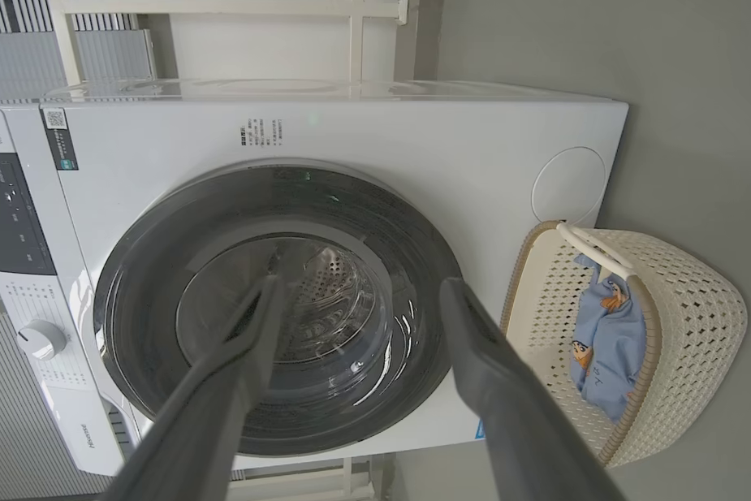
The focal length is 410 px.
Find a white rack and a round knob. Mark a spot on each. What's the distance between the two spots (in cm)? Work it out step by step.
White rack: at (269, 6), depth ≈ 104.6 cm
Round knob: at (41, 337), depth ≈ 51.7 cm
Difference in the image plane ≈ 73.2 cm
Depth difference = 104.6 − 51.7 = 52.9 cm
Distance = √(difference in the image plane² + depth difference²) = √(73.2² + 52.9²) = 90.3 cm
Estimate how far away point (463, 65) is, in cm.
97.7
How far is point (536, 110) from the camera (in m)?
0.477
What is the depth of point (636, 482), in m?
0.523
